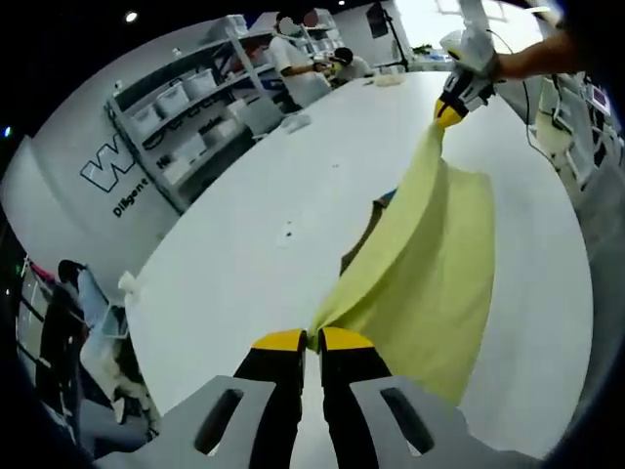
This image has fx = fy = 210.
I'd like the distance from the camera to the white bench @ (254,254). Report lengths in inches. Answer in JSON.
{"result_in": 15.4}
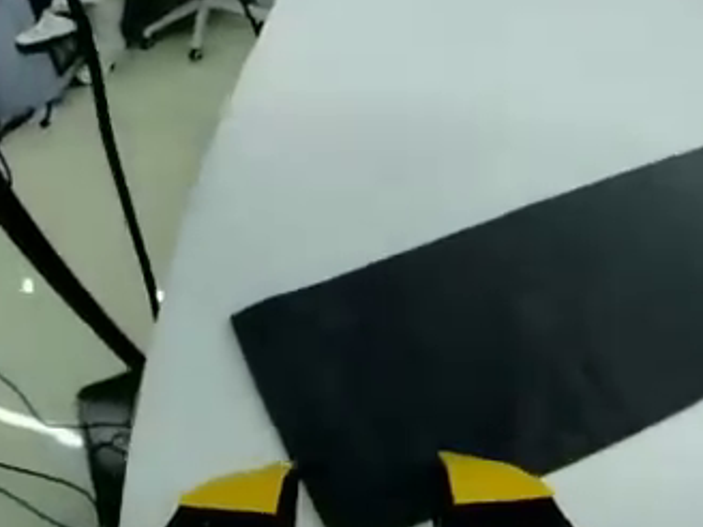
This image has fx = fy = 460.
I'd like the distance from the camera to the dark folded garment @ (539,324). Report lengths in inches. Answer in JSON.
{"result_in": 6.2}
